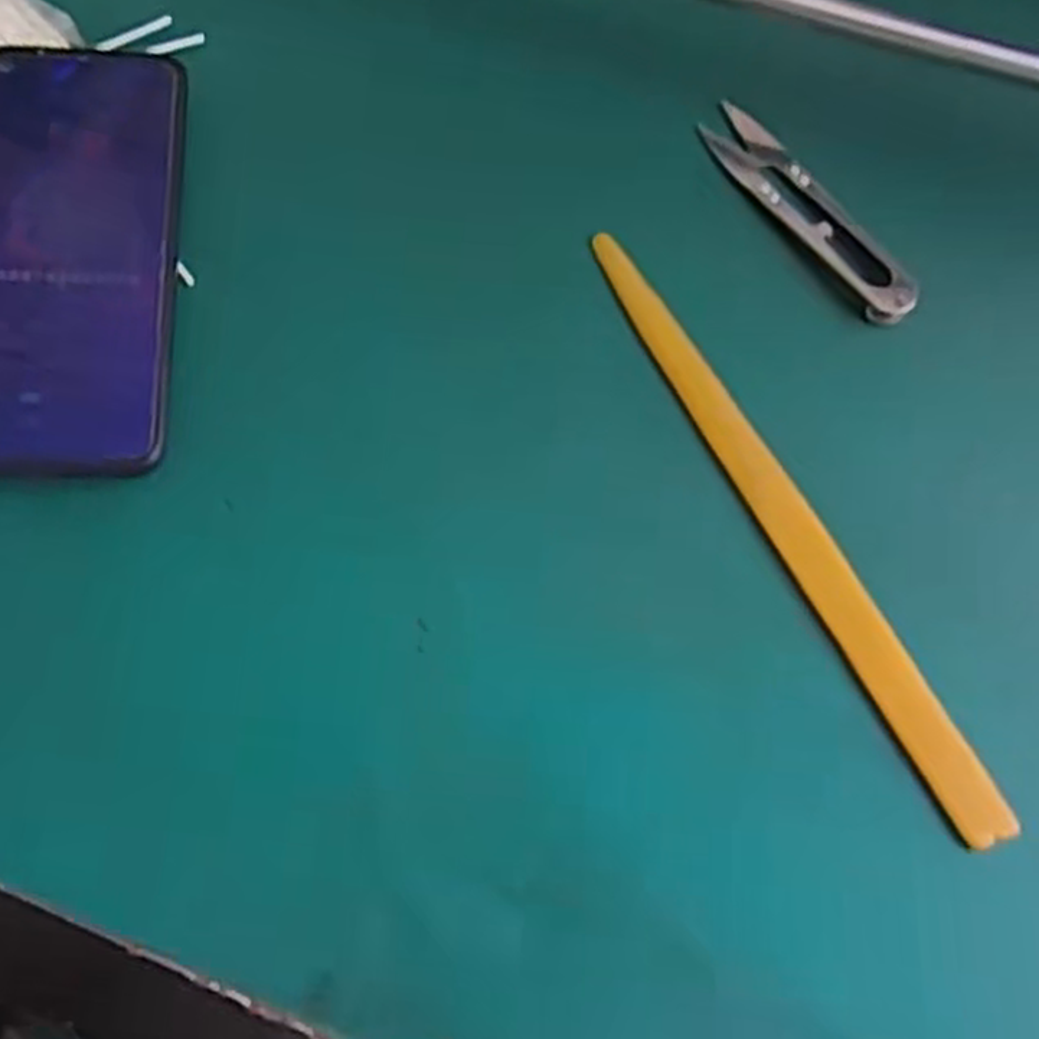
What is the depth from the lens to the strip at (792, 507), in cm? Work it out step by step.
Opposite edges: (595, 237), (1000, 843)
Real span across the view ~ 23.8 cm
Span in pixels = sqrt((1000 - 595)**2 + (843 - 237)**2) = 729 px
Focal length ~ 1070 px
Depth = focal length * real span / span in pixels = 1070 * 23.8 / 729 = 34.9 cm
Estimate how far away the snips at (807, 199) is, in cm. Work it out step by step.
Opposite edges: (717, 108), (915, 309)
Real span across the view ~ 10.1 cm
Span in pixels = sqrt((915 - 717)**2 + (309 - 108)**2) = 282 px
Depth = focal length * real span / span in pixels = 1070 * 10.1 / 282 = 38.3 cm
